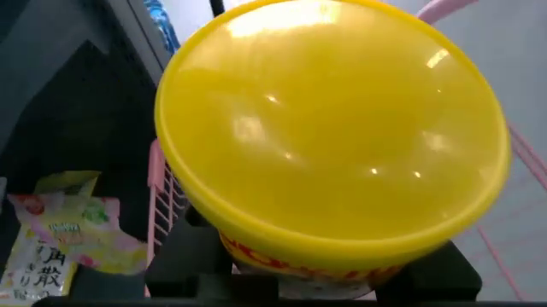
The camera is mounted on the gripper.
The camera is separated from the spot at pixel column 80, row 277 by 20.5 in.
Of the spot at pixel column 174, row 207 and the spot at pixel column 122, row 283, the one nearer the lens is the spot at pixel column 174, row 207.
Between the spot at pixel column 96, row 288 and the spot at pixel column 118, row 156, the more distant from the lens is the spot at pixel column 118, row 156.
The spot at pixel column 46, row 159 lies at roughly 22.7 in from the camera.
The distance from the camera to the spot at pixel column 55, row 276 is 19.9 in.
Taking depth into account, the spot at pixel column 96, row 288 and the spot at pixel column 80, row 277 are 1.6 in apart.
